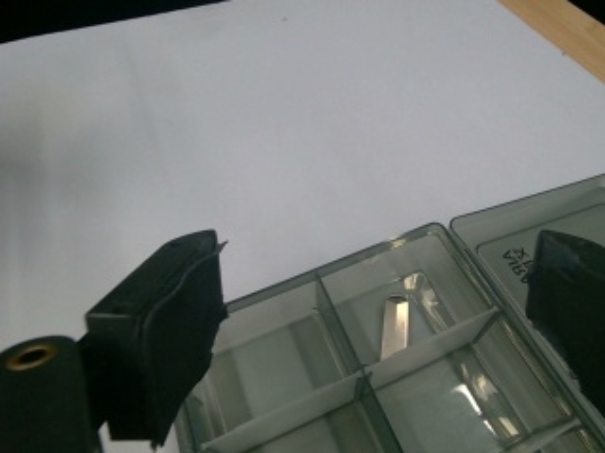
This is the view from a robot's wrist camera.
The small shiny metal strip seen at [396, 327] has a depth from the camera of 205mm.
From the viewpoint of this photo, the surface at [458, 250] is 190mm away.
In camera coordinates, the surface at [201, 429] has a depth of 182mm.
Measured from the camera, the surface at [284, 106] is 311mm away.
